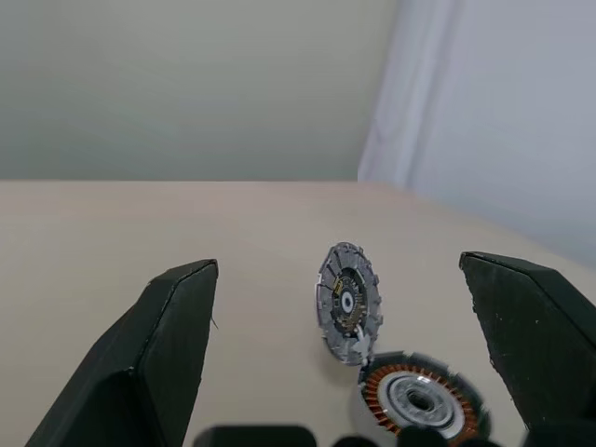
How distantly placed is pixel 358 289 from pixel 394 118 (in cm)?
92.7

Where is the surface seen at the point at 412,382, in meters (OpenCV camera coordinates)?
(0.078, 0.106, 0.249)

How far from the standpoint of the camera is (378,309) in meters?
0.287

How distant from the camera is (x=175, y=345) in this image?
0.233 feet

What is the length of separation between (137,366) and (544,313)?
75 millimetres

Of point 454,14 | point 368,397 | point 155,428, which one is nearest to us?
point 155,428

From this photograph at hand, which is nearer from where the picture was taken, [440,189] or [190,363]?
[190,363]

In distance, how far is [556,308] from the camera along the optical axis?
0.221ft

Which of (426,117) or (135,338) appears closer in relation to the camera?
(135,338)

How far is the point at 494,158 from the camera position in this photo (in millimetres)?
887

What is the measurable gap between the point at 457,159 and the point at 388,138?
9.04 inches

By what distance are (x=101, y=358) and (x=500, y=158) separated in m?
0.987

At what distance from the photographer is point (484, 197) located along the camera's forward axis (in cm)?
91.6

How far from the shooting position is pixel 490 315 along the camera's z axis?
0.090 m

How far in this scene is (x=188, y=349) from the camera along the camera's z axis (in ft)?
0.258

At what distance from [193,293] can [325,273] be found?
0.165 m

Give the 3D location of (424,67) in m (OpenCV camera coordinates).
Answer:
(0.346, -0.437, 0.999)

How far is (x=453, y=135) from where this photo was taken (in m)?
0.964

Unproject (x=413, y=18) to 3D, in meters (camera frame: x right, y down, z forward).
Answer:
(0.319, -0.576, 1.001)

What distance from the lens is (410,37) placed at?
3.346 ft

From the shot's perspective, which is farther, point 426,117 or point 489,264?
point 426,117

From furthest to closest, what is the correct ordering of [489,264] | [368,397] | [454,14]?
[454,14] → [368,397] → [489,264]
